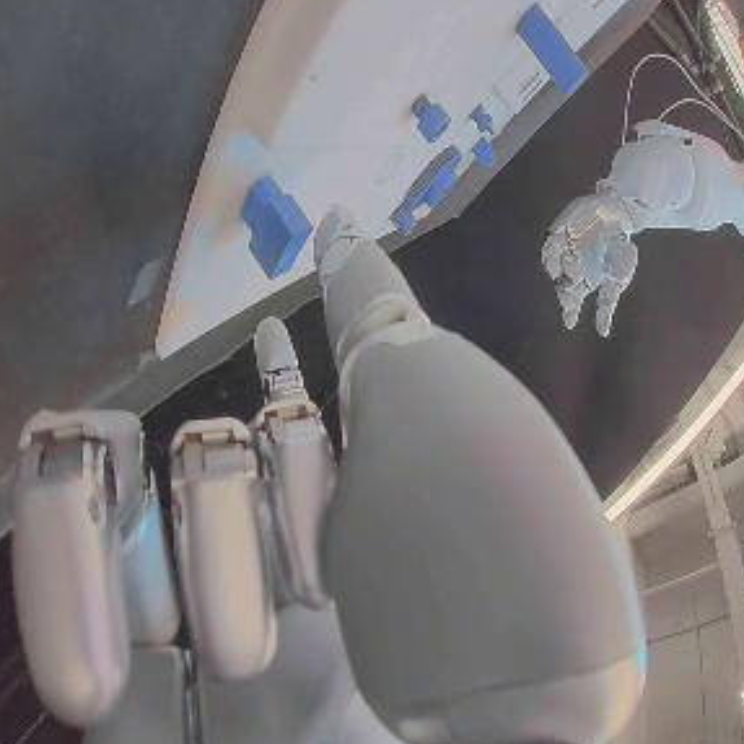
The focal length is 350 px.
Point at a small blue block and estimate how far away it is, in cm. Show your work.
Position in the image: (278, 226)
Edges: (250, 247), (294, 203)
Span in the image = √((294 − 250)² + (247 − 203)²) = 62 px
True span ≈ 2.1 cm
Distance from the camera = focal length × true span ÷ span in the image = 350 × 2.1 ÷ 62 = 11.9 cm
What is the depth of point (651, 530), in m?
2.292
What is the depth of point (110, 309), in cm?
10.3
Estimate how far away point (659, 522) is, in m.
2.248
